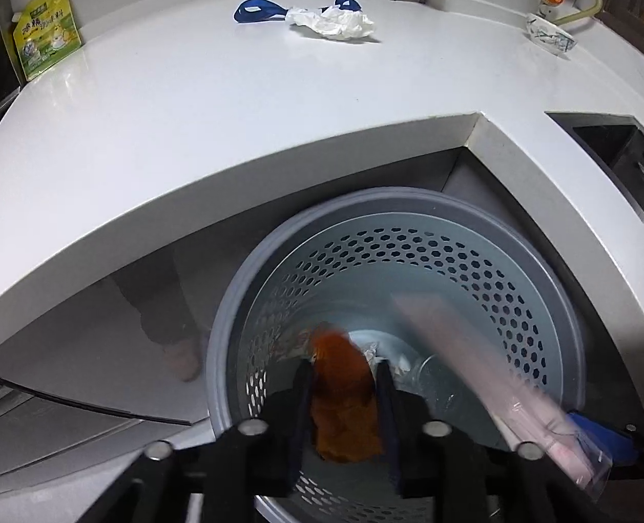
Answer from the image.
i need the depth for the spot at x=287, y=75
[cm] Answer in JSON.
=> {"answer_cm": 20.1}
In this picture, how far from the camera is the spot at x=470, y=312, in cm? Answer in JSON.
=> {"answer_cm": 29.1}
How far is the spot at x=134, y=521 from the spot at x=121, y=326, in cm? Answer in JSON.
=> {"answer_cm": 23.6}
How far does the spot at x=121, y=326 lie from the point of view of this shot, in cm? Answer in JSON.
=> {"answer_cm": 23.0}
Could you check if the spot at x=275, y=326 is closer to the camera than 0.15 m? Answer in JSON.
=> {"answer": false}
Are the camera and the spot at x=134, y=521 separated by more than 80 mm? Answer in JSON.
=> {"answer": false}
